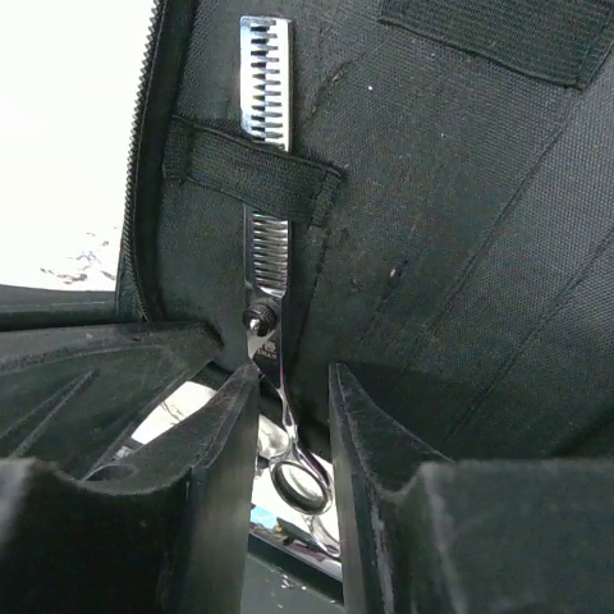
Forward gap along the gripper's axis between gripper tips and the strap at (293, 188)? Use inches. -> 0.9 inches
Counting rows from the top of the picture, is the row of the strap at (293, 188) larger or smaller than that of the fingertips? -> Smaller
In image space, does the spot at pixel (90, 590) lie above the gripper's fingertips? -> No
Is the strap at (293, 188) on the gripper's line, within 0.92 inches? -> No
